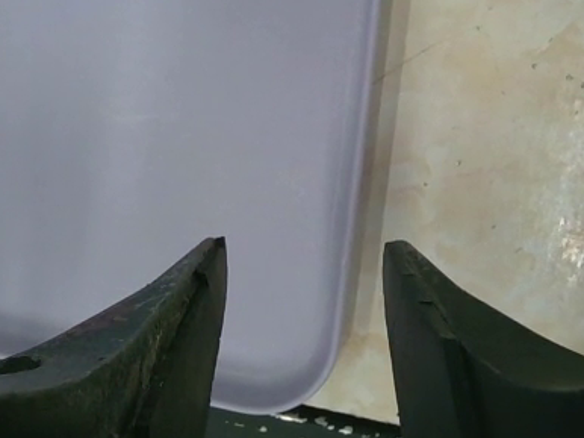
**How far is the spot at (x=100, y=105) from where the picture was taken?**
The spot at (x=100, y=105) appears at a camera distance of 9.6 inches.

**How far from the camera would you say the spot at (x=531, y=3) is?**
The distance between the lens and the spot at (x=531, y=3) is 7.8 inches.

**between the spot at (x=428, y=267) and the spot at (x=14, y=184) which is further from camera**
Between the spot at (x=14, y=184) and the spot at (x=428, y=267), the one that lies farther from the camera is the spot at (x=14, y=184).

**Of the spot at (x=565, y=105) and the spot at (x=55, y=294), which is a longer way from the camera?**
Looking at the spot at (x=565, y=105) and the spot at (x=55, y=294), the one further back is the spot at (x=55, y=294).

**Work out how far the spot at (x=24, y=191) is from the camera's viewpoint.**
Seen from the camera, the spot at (x=24, y=191) lies at a depth of 10.3 inches.

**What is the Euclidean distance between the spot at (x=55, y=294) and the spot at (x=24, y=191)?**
In the real scene, the spot at (x=55, y=294) and the spot at (x=24, y=191) are separated by 1.8 inches, point to point.

